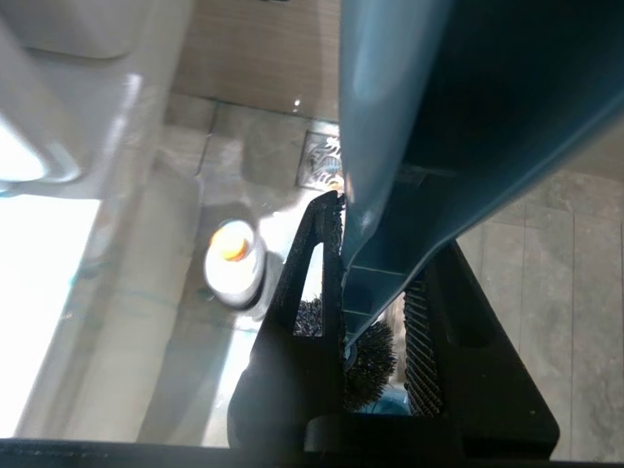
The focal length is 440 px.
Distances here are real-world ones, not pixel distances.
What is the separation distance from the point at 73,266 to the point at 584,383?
26.94 inches

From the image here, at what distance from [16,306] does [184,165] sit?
52.1 cm

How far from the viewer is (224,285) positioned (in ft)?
1.52

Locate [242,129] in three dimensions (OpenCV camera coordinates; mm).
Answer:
(-124, -187, 777)

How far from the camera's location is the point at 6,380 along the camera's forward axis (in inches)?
9.59

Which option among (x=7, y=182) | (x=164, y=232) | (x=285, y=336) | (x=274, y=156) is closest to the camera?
(x=285, y=336)

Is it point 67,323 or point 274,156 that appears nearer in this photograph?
point 67,323

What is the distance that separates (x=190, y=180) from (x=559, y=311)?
612 millimetres

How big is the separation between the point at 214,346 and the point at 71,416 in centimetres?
38.2

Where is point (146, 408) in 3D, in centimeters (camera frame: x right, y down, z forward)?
(-23.1, 24.3, 61.4)

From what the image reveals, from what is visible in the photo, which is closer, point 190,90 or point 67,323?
point 67,323

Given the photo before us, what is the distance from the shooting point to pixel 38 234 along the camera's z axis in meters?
0.26

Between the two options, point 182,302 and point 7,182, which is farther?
point 182,302

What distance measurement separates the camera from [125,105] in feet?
0.84

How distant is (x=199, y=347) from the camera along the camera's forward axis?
2.147 feet

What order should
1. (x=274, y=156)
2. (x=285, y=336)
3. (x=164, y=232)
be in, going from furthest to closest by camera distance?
(x=274, y=156) → (x=164, y=232) → (x=285, y=336)

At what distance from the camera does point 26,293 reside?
0.830 ft

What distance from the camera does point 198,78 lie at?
70.9cm

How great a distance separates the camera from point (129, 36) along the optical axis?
0.24 m

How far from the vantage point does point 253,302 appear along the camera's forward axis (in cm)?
52.9

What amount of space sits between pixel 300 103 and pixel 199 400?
0.49 m

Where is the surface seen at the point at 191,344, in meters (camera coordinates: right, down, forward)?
(-0.179, 0.163, 0.655)

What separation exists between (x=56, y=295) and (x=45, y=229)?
4.0 cm
